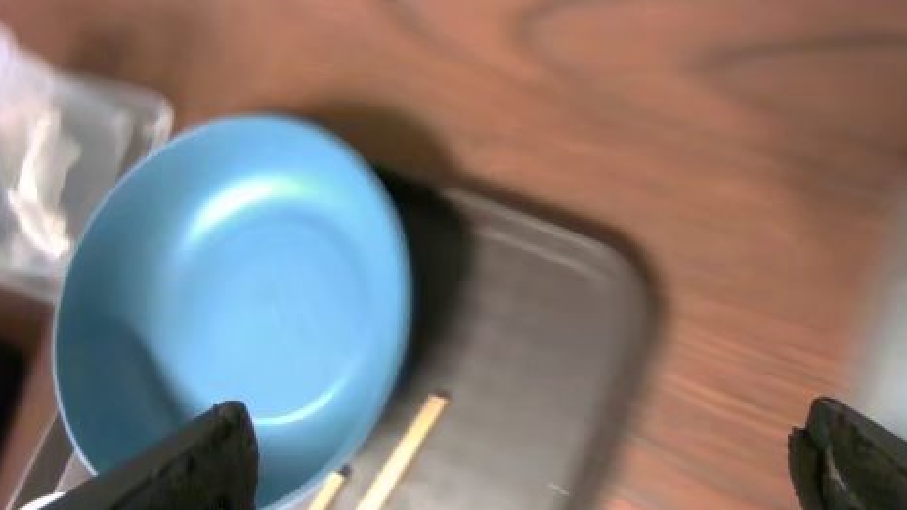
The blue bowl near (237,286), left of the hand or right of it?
The side of the gripper that the blue bowl near (237,286) is on is the left.
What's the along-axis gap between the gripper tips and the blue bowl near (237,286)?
Along the gripper's pointing direction, the blue bowl near (237,286) lies ahead of the fingertips by 24.4 cm.
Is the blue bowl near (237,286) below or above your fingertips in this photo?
The blue bowl near (237,286) appears above the fingertips in the photo.
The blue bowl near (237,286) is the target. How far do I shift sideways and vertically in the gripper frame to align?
The sideways and vertical offset from the gripper's axis to the blue bowl near (237,286) is 16.2 cm to the left and 11.3 cm down.
